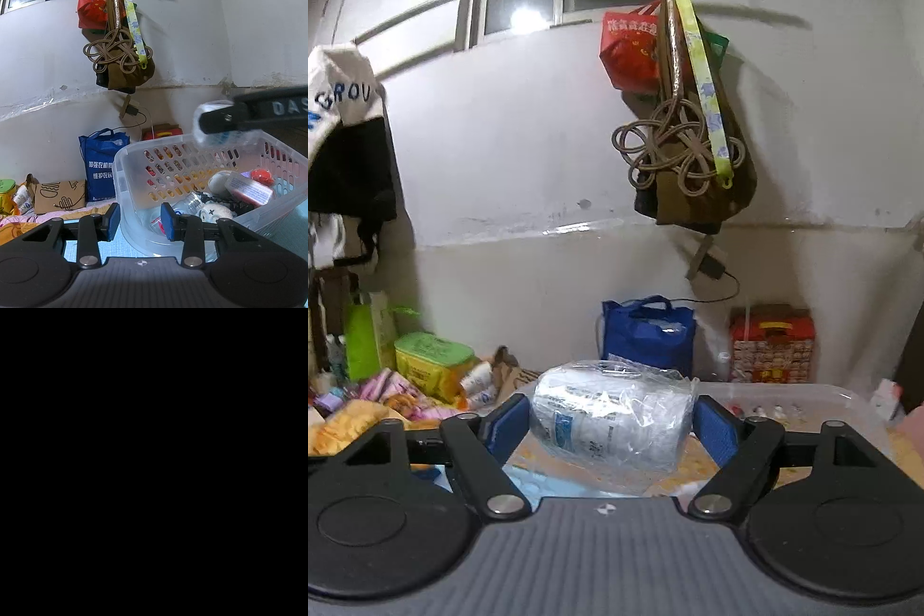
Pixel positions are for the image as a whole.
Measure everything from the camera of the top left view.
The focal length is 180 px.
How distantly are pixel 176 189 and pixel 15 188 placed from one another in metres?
0.92

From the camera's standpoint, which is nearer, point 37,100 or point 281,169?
point 281,169

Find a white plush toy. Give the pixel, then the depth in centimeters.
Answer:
[214, 212], 20.1 centimeters

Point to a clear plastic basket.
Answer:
[130,147]

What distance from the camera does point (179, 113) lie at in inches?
44.05

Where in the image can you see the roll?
(199, 113)

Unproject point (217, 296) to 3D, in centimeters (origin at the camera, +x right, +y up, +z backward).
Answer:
(2.1, -4.3, -3.9)

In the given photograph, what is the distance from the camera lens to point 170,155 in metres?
0.28

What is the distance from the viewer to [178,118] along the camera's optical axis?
1127 mm

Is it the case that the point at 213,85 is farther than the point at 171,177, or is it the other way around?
the point at 213,85

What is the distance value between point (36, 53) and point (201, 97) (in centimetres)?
104.8

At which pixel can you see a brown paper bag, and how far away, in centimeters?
[57,196], 83.3 centimeters

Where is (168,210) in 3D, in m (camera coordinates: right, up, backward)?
(0.010, -0.039, -0.119)

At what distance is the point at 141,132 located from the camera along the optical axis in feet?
3.41

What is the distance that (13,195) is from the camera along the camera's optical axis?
27.67 inches

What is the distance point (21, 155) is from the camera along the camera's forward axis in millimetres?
767

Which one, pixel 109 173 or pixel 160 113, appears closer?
pixel 109 173

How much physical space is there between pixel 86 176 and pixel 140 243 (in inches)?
36.37

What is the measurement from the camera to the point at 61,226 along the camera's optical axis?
0.257 ft

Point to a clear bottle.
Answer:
[187,203]

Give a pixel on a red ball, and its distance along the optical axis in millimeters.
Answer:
(261,176), 256 millimeters

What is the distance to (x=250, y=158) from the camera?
0.30 metres

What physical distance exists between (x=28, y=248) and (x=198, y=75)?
1.24 metres
